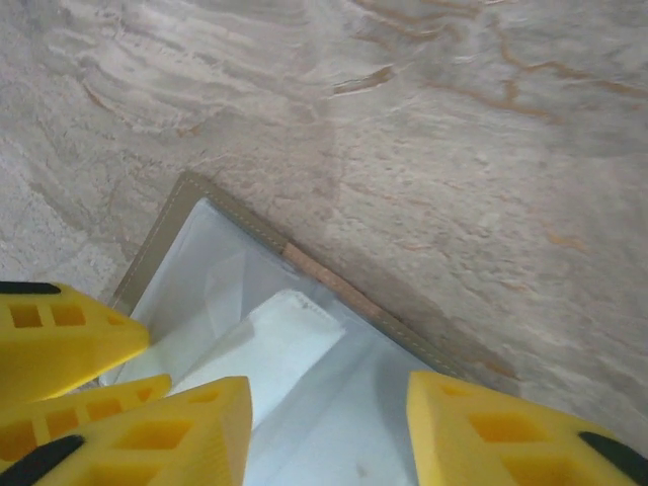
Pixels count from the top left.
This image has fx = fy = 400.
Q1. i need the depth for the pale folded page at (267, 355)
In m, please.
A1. 0.148

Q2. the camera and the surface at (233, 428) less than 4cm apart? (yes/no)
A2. no

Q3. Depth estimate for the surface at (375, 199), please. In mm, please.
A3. 147

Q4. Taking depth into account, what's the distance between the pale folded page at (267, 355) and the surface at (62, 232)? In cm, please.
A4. 13.0

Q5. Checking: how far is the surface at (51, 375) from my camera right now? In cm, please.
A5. 13.9

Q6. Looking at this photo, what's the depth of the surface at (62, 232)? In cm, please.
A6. 19.7

